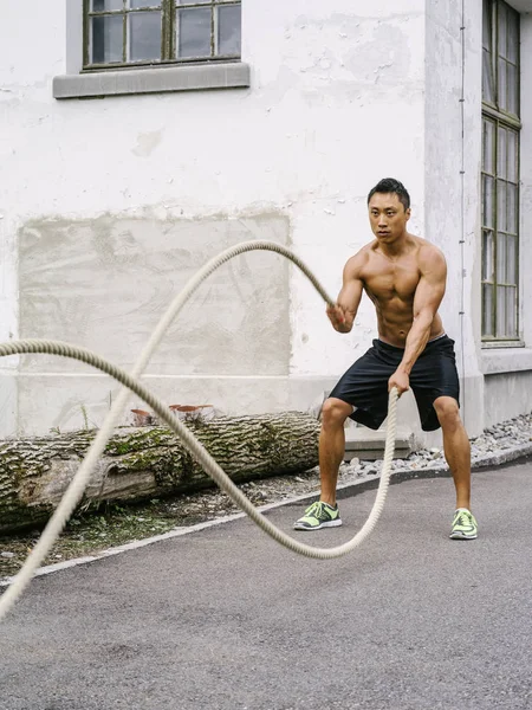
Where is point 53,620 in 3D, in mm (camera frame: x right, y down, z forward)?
(-821, 1027, 4500)

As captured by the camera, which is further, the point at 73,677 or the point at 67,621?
the point at 67,621

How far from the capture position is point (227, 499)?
7621 mm

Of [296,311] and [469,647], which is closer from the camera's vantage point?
[469,647]

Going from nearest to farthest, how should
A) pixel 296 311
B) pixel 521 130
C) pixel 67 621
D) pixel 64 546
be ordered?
pixel 67 621
pixel 64 546
pixel 296 311
pixel 521 130

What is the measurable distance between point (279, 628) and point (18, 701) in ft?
3.78

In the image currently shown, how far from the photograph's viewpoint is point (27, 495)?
6.12m

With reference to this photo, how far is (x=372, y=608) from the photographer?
4.66 m

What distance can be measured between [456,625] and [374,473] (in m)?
4.52

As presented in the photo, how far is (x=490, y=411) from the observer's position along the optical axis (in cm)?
1132

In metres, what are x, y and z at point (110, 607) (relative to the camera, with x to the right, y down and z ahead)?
(-0.63, 1.02, 4.71)

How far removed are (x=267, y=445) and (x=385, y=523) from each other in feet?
5.71

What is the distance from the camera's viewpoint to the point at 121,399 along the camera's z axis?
137 inches

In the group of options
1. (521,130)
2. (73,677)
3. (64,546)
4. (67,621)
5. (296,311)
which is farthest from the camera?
(521,130)

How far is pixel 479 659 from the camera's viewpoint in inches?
155

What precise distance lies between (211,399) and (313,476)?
150 centimetres

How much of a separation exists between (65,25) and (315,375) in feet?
12.7

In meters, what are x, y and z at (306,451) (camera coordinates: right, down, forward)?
(0.30, 0.72, 8.64)

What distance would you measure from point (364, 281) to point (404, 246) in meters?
0.29

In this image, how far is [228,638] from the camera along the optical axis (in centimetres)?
423

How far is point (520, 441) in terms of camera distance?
10.8 meters

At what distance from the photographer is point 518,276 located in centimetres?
1249

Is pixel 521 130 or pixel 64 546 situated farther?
pixel 521 130
